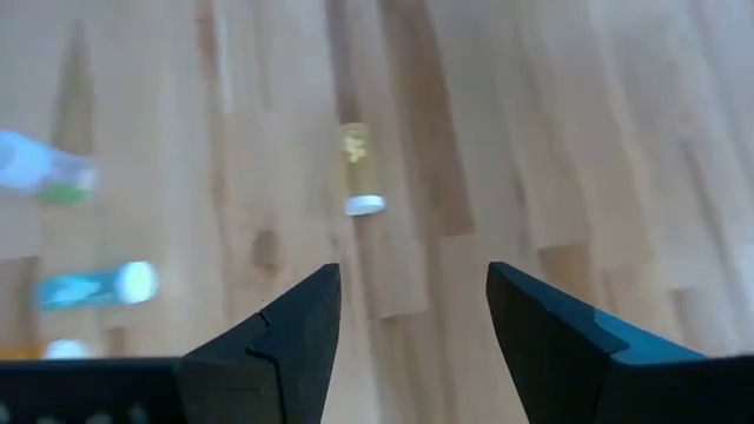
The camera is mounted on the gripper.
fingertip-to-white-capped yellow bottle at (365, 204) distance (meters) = 0.16
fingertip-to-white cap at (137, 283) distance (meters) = 0.23
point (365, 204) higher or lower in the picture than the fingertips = higher
